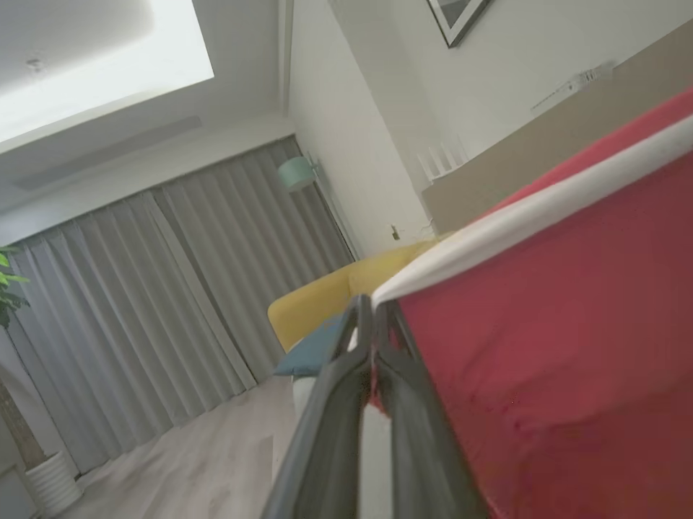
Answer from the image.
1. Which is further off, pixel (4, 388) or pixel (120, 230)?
Pixel (120, 230).
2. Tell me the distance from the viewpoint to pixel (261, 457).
~181 cm.
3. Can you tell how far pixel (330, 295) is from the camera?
~264 cm.
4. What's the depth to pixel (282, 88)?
~313 cm.
